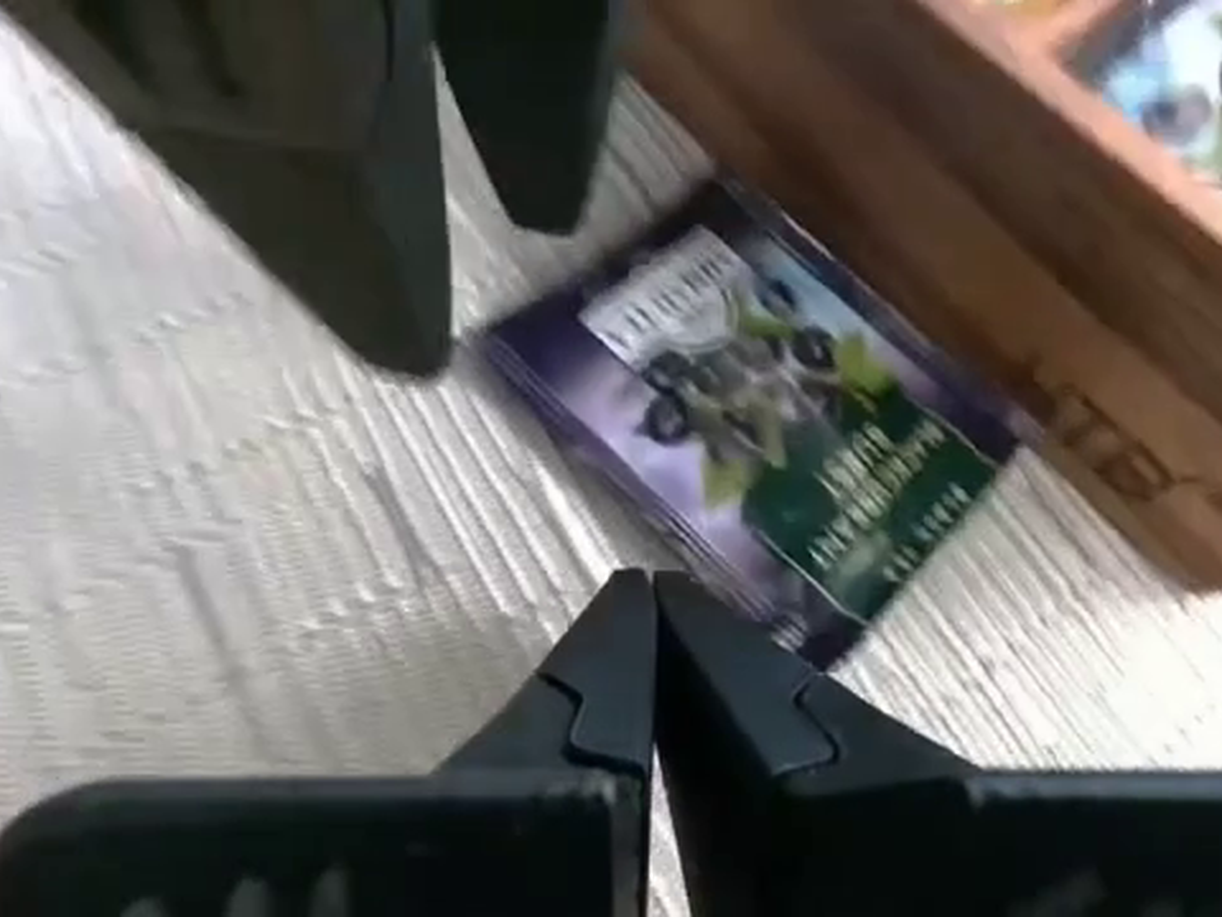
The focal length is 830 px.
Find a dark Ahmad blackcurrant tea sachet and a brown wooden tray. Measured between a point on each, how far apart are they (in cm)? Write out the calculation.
Dark Ahmad blackcurrant tea sachet: at (724, 373), depth ≈ 13.9 cm
Brown wooden tray: at (1080, 268), depth ≈ 12.3 cm
Difference across the image ≈ 5.2 cm
Depth difference = 13.9 - 12.3 = 1.6 cm
Distance = √(difference across the image² + depth difference²) = √(5.2² + 1.6²) = 5.4 cm
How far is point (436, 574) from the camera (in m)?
0.122
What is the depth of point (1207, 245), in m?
0.106
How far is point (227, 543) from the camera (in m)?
0.118
